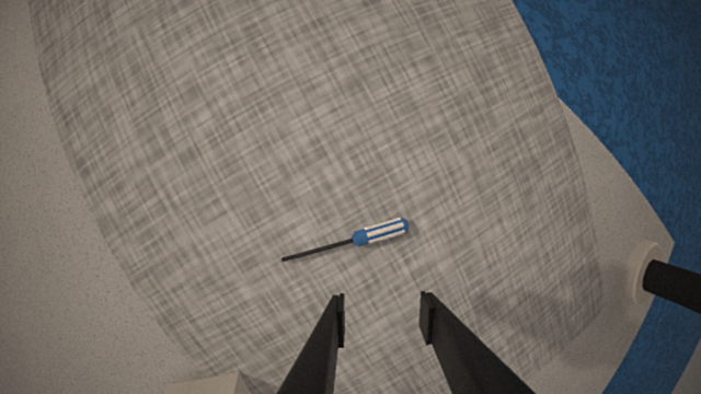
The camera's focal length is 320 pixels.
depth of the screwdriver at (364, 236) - 21.9 cm
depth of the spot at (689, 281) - 21.3 cm
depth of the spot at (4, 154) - 16.8 cm
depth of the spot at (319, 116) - 21.6 cm
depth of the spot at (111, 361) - 20.8 cm
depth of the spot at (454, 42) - 22.7 cm
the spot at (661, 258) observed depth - 29.3 cm
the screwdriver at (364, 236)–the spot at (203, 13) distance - 20.4 cm
